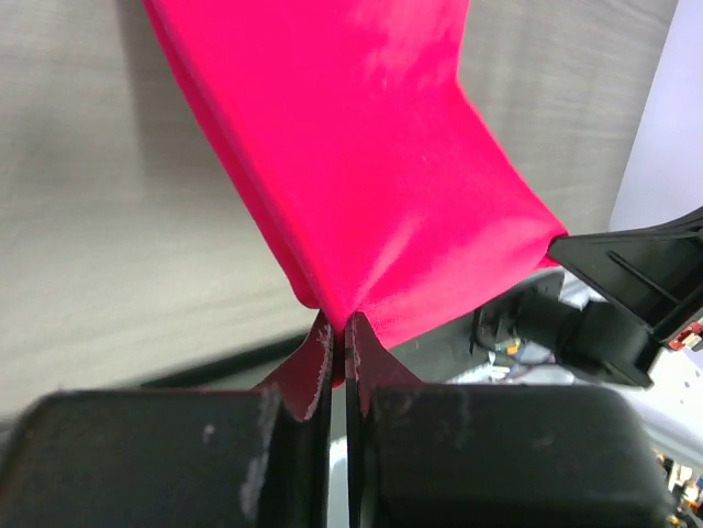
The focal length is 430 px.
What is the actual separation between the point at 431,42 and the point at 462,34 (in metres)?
0.03

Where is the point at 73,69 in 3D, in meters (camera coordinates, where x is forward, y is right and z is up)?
(0.181, -0.119, 0.083)

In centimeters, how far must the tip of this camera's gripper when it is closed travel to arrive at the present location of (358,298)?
0.9

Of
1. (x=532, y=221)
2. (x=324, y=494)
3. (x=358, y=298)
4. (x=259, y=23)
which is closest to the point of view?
(x=324, y=494)

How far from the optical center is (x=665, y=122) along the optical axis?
643 mm

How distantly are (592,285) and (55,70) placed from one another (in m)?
0.31

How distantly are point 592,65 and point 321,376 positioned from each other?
1.729 ft

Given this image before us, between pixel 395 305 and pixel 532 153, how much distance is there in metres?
0.35

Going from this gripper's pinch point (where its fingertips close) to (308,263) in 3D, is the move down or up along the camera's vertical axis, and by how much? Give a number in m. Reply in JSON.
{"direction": "up", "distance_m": 0.019}

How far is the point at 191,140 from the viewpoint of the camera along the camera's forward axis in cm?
22.2

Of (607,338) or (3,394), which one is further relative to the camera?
(607,338)

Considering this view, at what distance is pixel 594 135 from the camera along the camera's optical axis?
531 mm

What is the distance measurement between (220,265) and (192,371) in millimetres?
70

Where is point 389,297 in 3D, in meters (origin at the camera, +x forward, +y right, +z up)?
(0.168, 0.014, -0.012)

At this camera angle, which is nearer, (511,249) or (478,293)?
(478,293)

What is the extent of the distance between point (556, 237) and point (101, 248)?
26.9cm

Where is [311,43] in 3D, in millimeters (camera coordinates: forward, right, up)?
(220, -21, 114)

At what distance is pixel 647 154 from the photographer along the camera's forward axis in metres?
0.67

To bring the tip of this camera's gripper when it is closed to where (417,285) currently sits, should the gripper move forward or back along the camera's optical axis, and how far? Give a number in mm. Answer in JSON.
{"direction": "forward", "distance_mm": 36}

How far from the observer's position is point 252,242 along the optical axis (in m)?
0.27

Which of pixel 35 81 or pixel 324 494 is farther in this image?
pixel 35 81

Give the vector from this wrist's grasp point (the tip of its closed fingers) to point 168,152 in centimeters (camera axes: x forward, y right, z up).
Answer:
(6.8, -9.0, 7.6)

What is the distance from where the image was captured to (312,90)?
210 millimetres

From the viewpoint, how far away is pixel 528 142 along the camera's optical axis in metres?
0.44

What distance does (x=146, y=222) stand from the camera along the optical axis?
0.22m

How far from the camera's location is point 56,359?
21.4cm

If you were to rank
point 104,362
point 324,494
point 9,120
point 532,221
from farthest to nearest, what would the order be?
1. point 532,221
2. point 104,362
3. point 9,120
4. point 324,494
